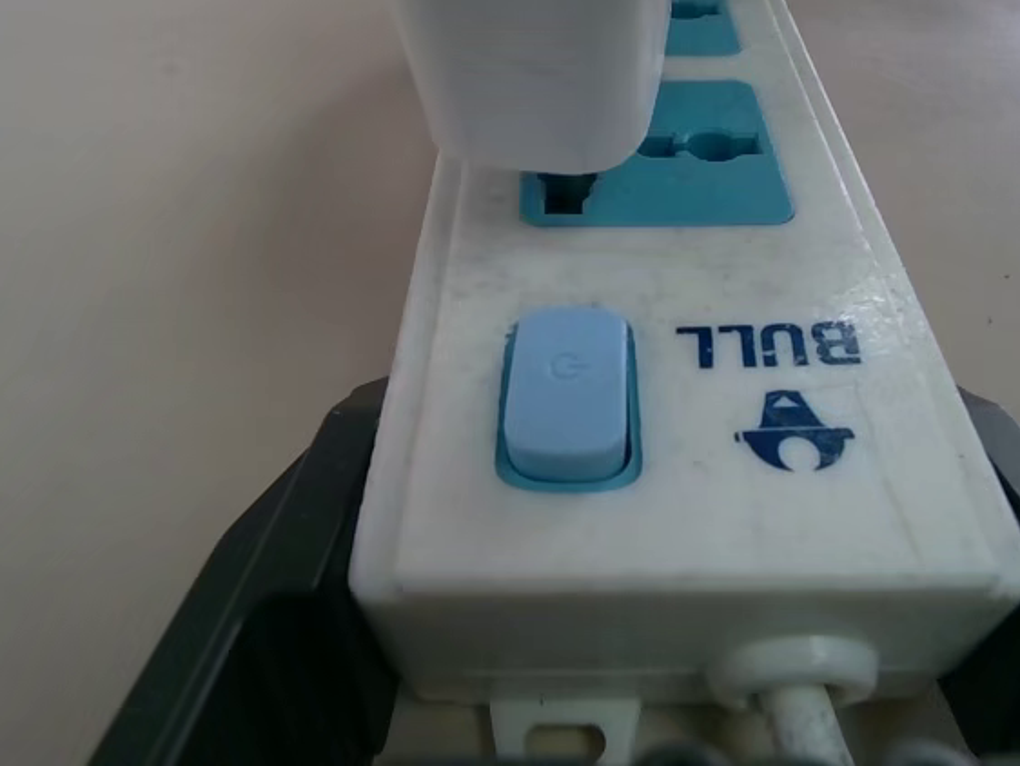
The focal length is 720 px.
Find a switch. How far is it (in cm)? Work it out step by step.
Position in the image: (567, 398)
Edge pixels: (565, 307), (565, 481)
Span in pixels = 481 − 307 = 174 px
True span ≈ 1.7 cm
Depth = focal length × true span / span in pixels = 720 × 1.7 / 174 = 7.0 cm
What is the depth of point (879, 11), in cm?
20.3
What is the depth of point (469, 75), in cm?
7.0
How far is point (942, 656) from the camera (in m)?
0.07
